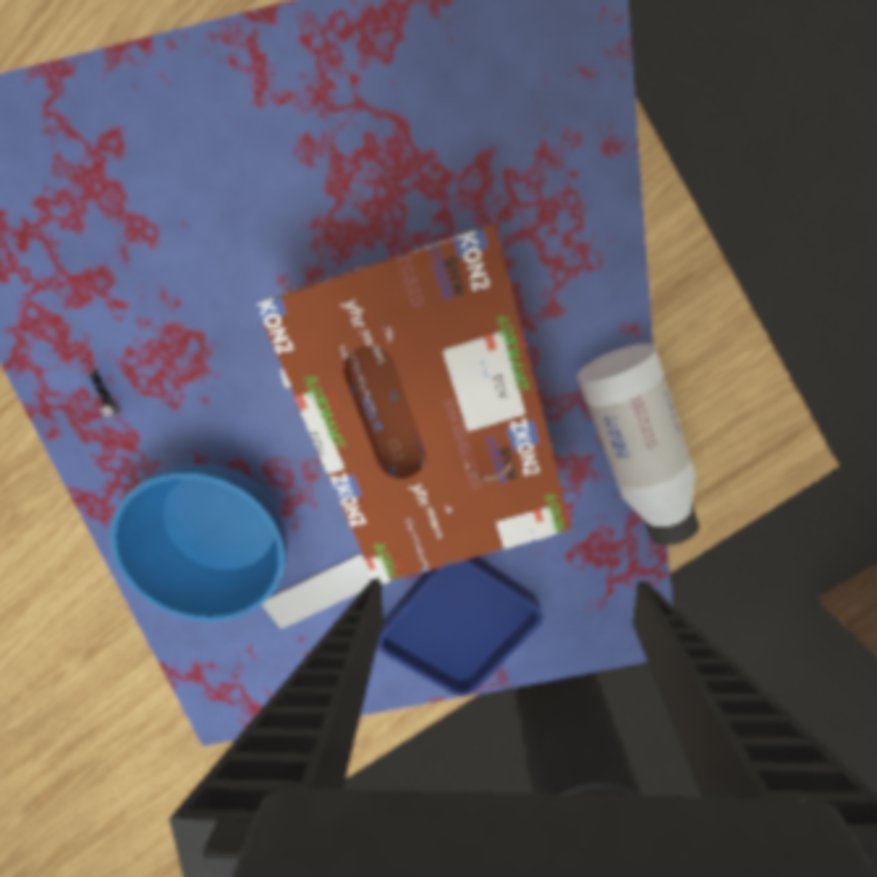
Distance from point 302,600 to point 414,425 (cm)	16.7 centimetres
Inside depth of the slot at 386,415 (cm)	1.5 centimetres
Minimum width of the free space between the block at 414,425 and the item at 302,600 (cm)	2.5 centimetres
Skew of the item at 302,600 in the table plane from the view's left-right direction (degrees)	28 deg
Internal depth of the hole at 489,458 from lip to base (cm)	0.4 centimetres
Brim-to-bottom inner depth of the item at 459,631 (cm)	1.3 centimetres
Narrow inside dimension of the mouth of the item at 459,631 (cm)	7.5 centimetres
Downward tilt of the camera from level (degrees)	71 deg
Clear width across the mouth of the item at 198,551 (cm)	9.0 centimetres
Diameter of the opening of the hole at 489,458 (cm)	2.3 centimetres
